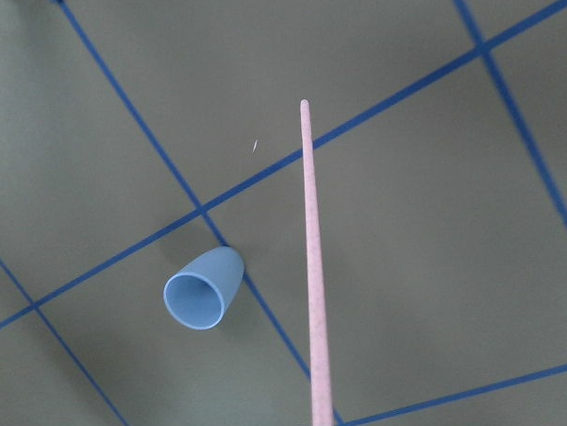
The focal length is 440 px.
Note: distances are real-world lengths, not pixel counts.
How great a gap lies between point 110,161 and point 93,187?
56 millimetres

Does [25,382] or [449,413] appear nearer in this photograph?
[449,413]

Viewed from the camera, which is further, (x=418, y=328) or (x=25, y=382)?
(x=25, y=382)

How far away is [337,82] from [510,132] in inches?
7.67

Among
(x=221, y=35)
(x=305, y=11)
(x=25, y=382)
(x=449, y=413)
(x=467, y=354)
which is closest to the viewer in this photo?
(x=305, y=11)

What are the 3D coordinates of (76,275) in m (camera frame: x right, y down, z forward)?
(-0.338, 0.102, 0.715)

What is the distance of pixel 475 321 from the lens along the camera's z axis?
0.548 m

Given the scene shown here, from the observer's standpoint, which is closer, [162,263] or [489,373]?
[489,373]

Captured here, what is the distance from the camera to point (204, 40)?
52.3cm

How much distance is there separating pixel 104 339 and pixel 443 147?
625mm

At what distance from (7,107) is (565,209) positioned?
0.746 meters

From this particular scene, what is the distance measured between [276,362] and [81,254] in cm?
35.2

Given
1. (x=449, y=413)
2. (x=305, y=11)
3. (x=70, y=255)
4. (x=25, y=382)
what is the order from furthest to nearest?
(x=25, y=382) → (x=70, y=255) → (x=449, y=413) → (x=305, y=11)

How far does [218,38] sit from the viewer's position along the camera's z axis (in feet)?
1.699

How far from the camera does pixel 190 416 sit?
755mm

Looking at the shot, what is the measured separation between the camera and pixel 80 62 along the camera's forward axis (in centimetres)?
58.0

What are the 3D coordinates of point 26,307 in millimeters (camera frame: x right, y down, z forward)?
(-457, 168, 777)

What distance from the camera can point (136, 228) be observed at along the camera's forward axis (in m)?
0.649

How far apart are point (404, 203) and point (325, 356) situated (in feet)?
1.311

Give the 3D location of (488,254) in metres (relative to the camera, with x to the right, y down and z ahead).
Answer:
(0.243, 0.049, 0.516)

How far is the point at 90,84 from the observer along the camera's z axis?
1.929ft

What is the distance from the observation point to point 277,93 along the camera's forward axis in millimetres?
520

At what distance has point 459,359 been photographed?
57.3 cm
